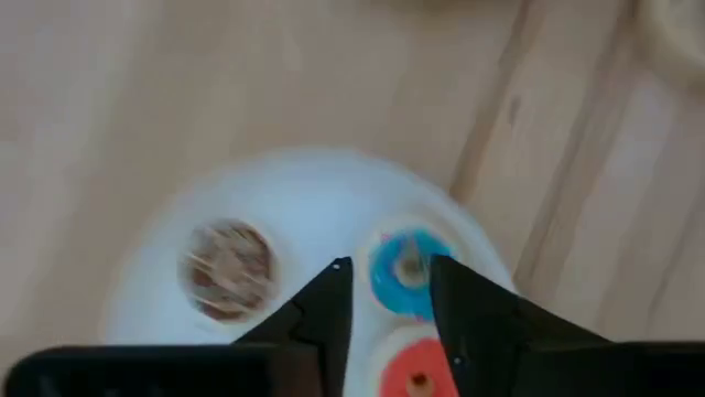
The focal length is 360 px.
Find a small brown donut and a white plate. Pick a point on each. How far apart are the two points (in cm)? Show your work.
Small brown donut: pixel (229, 268), depth ≈ 16.8 cm
White plate: pixel (297, 210), depth ≈ 17.3 cm
Difference in the image plane ≈ 4.2 cm
Depth difference = 17.3 - 16.8 = 0.5 cm
Distance = √(difference in the image plane² + depth difference²) = √(4.2² + 0.5²) = 4.2 cm
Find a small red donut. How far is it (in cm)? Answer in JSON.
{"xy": [416, 377], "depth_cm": 15.9}
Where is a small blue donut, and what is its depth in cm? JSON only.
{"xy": [403, 268], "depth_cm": 16.5}
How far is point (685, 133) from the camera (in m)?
0.180
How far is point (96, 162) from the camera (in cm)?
18.8
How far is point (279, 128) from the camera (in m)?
0.185
